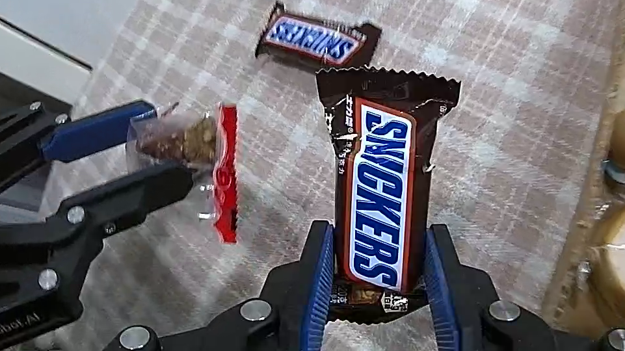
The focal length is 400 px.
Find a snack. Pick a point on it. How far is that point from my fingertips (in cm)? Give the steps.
Where the fingertips would meet: pixel (376, 243), depth ≈ 12.9 cm
Snack: pixel (311, 43), depth ≈ 22.0 cm
Forward = object depth − fingertip depth = 22.0 − 12.9 = 9.1 cm
Right of the fingertips ≈ -3.6 cm
Down from the fingertips ≈ -8.6 cm
Distance = √(forward² + right² + down²) = √(9.1² + (-3.6)² + (-8.6)²) = 13.0 cm
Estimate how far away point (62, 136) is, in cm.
13.9
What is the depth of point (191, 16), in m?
0.289
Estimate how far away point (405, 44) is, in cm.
22.1
